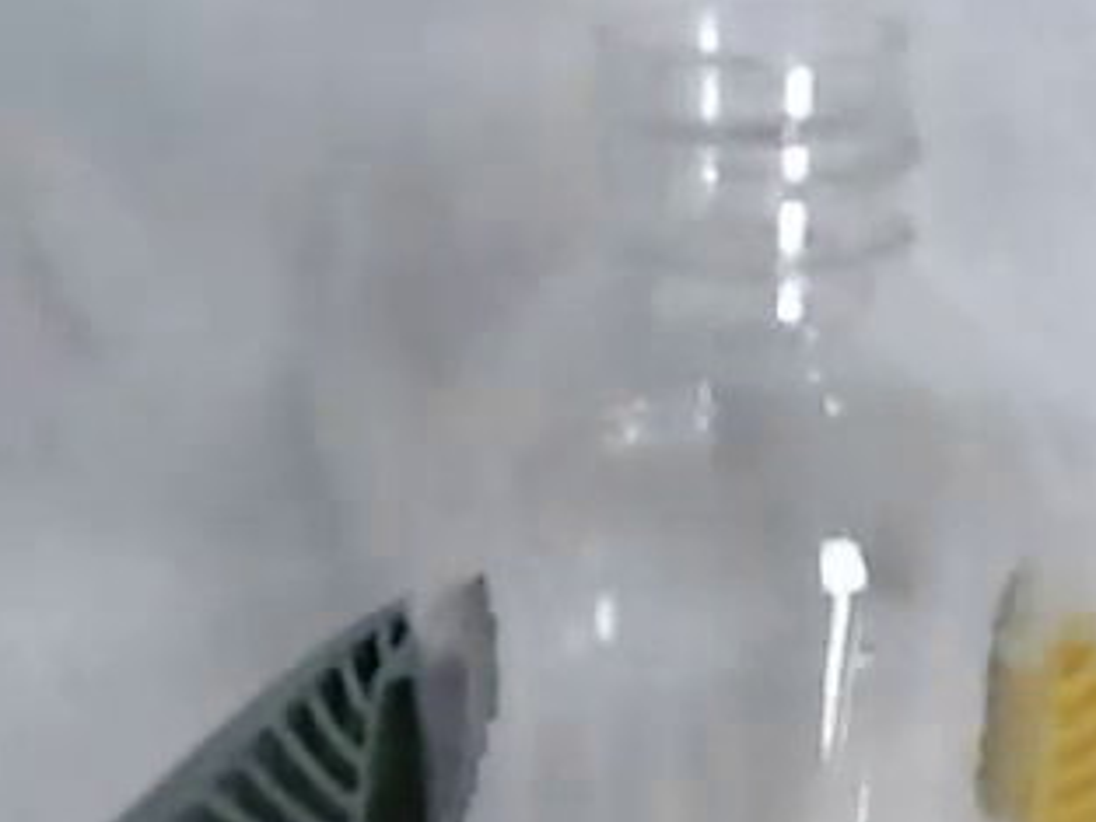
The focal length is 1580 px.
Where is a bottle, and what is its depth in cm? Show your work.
Position in the image: (733, 484)
Endpoints: (418, 615), (996, 615)
Size in the image = 996 - 418 = 578 px
True size ~ 5.0 cm
Distance from the camera = focal length * true size / size in the image = 1580 * 5.0 / 578 = 13.7 cm
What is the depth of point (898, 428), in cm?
13.5
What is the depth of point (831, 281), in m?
0.132
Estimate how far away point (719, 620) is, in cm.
13.7
